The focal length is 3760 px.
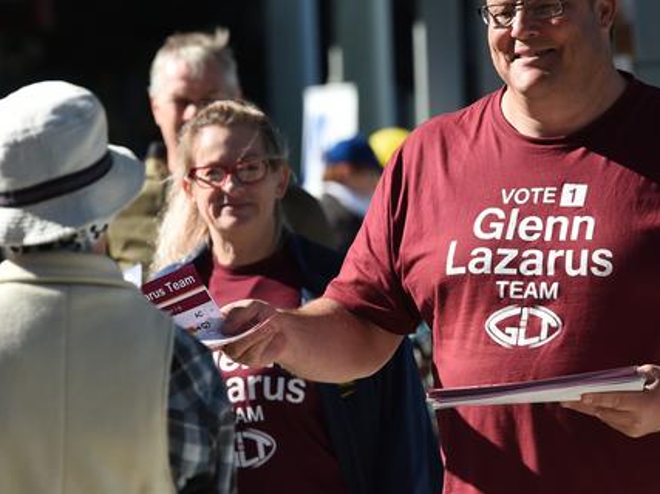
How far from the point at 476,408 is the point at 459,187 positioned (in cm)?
48

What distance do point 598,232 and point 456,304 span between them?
1.34 ft

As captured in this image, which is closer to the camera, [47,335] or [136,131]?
[47,335]

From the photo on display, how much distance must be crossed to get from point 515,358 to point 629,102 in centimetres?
62

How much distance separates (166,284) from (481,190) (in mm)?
705

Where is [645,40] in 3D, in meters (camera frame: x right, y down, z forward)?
(1.26, -0.83, 15.10)

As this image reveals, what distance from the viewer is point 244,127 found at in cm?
940

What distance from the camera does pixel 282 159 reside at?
9484 mm

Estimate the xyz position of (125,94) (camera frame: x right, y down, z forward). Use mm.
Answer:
(-3049, -2275, 56242)

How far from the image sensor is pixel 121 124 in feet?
178

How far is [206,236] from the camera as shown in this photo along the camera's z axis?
9468 millimetres

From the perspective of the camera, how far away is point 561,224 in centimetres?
733

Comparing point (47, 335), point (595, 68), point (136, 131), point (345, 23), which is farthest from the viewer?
point (136, 131)

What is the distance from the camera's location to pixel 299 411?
28.8ft

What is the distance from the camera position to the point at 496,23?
25.0ft

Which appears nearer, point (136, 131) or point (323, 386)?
point (323, 386)

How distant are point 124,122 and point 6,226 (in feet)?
159

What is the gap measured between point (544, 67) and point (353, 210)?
8843 millimetres

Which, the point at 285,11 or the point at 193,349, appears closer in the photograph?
the point at 193,349

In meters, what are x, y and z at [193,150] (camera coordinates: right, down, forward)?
(-0.34, -0.24, 9.41)

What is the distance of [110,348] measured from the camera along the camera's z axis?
6.30m

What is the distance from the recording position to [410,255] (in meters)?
7.84

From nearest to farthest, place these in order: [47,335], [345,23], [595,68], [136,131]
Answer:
[47,335]
[595,68]
[345,23]
[136,131]
